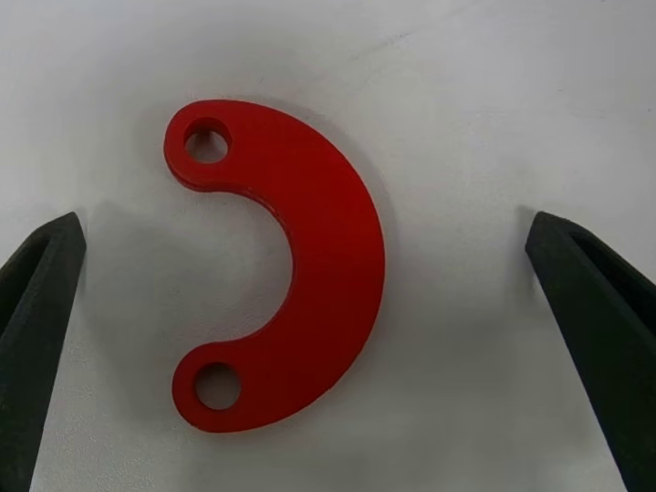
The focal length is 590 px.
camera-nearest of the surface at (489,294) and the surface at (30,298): The surface at (30,298)
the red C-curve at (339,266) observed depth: 12.3cm
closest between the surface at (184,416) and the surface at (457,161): The surface at (184,416)
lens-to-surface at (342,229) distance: 12.4cm
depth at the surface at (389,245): 13.3cm
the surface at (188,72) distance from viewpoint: 13.4cm
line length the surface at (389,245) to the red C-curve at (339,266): 1.5cm
